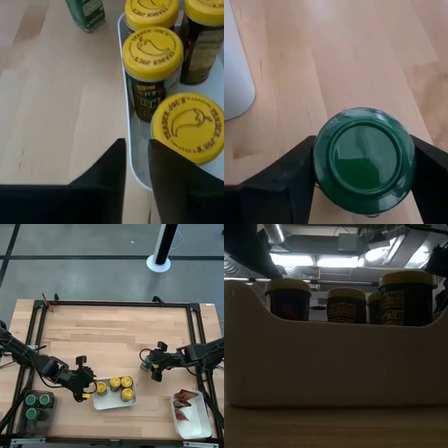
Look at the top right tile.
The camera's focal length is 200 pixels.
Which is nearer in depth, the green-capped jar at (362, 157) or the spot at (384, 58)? the green-capped jar at (362, 157)
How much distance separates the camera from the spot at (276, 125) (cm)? roughly 20.1 cm
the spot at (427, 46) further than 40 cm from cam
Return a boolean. false
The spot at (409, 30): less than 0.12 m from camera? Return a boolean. false
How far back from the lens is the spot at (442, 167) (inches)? roughly 2.7 in
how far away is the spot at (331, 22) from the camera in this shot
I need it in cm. roughly 24.7 cm
